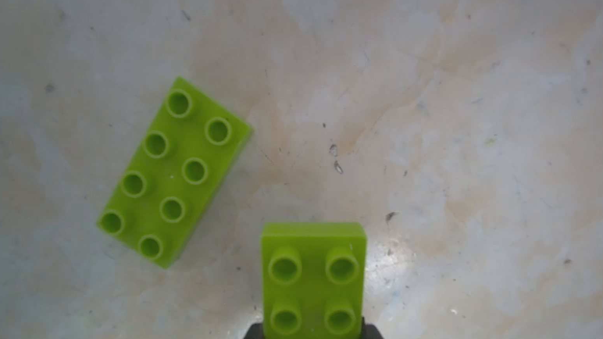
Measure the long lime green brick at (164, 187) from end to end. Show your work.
Real size ≈ 6.0 cm
Edge pixels: (130, 247), (215, 102)
Size in pixels = sqrt((215 - 130)^2 + (247 - 102)^2) = 168 px
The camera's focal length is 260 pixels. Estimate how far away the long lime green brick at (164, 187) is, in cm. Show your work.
Depth = focal length * real size / size in pixels = 260 * 6.0 / 168 = 9.3 cm
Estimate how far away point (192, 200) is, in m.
0.098
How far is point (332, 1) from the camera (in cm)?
10.0
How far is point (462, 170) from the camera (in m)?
0.110
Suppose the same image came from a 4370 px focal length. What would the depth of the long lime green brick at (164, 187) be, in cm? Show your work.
Depth = focal length * real size / size in pixels = 4370 * 6.0 / 168 = 156.1 cm
